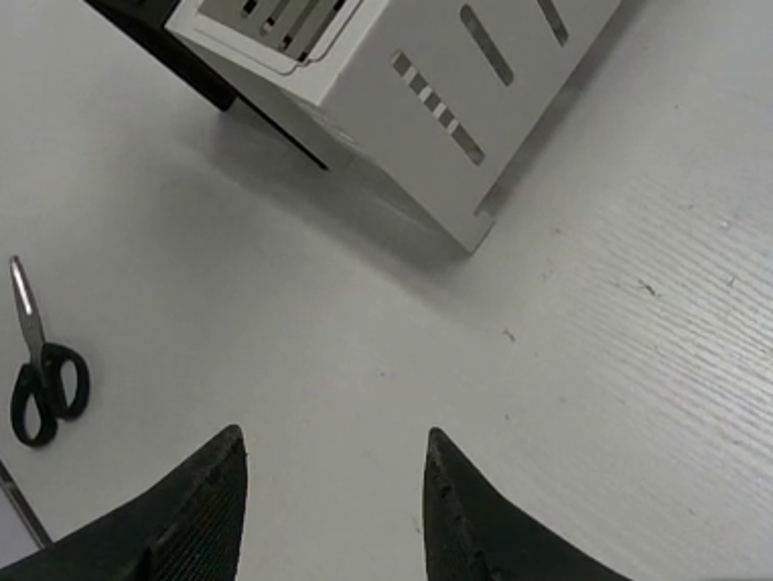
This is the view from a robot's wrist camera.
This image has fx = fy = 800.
The TCP must translate sideways to align with the white slatted box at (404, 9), by eighteen millimetres to the right.
Counting only the direction the gripper points, the white slatted box is ahead of the jaw tips by one hundred eighty-three millimetres.
